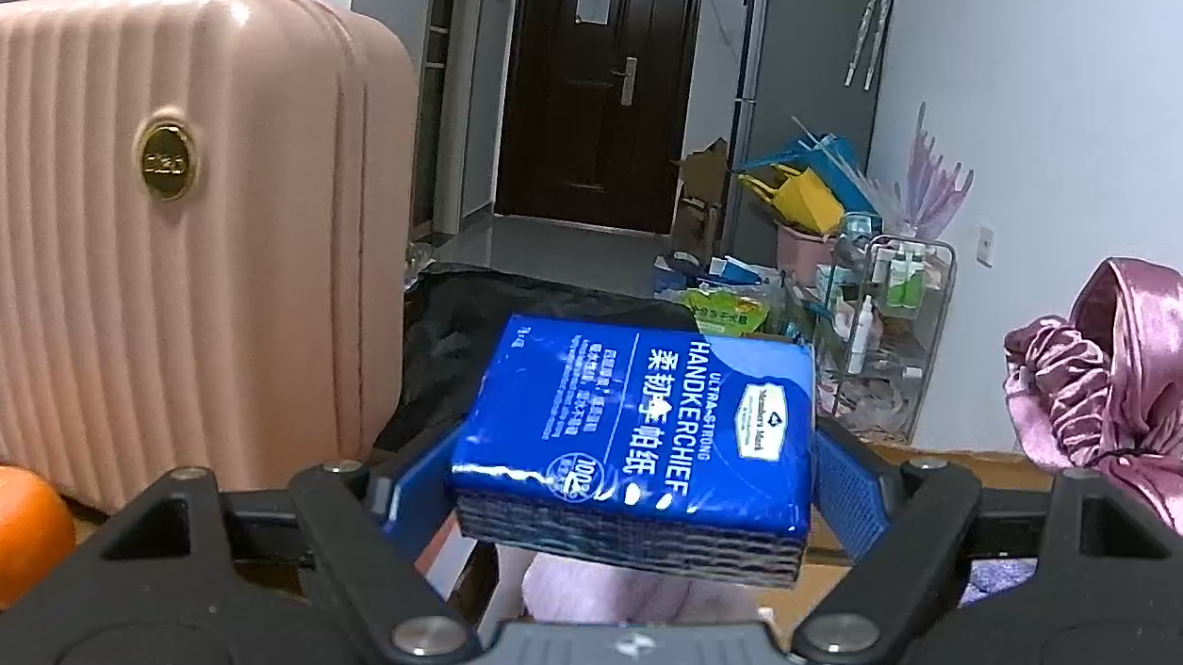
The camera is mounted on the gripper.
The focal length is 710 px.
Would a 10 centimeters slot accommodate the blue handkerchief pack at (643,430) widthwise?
Yep
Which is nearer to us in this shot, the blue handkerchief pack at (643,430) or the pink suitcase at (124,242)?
the blue handkerchief pack
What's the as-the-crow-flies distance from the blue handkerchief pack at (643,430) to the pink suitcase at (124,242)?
200 millimeters or so.
